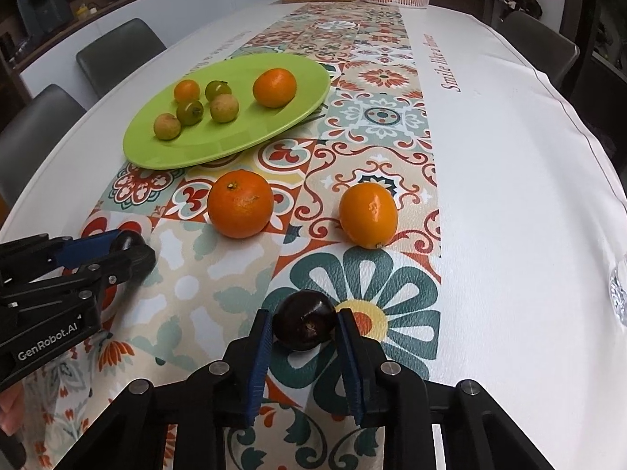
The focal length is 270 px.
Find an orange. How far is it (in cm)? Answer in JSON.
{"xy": [239, 200], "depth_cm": 14.2}
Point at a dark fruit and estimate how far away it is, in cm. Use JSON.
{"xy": [305, 318], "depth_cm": 11.3}
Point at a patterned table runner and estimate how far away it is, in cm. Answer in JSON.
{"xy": [305, 458], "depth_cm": 9.7}
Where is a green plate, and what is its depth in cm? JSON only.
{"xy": [210, 141], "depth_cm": 21.5}
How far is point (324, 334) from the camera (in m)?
0.115
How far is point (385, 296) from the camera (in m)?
0.136
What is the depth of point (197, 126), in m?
0.234
